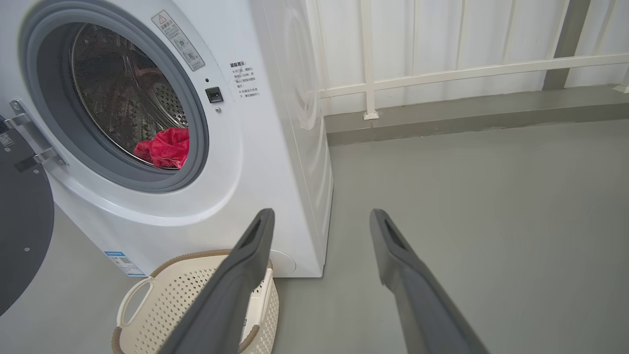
Operator: need distance the surface at column 451, row 202 to the surface at column 54, row 248
I need it in centimetres. Just the number.
Robot: 154.9
Operator: How much distance separates the camera from the surface at column 54, row 248 in centimetres? Just the number.
Robot: 96.8
Operator: Give me the range from the camera to the surface at column 123, row 228. I need it in centimetres. Just the number.
Robot: 57.2
Operator: I'm checking: the surface at column 525, row 86 further than 200 centimetres from the camera? Reply YES or NO.
Robot: NO.
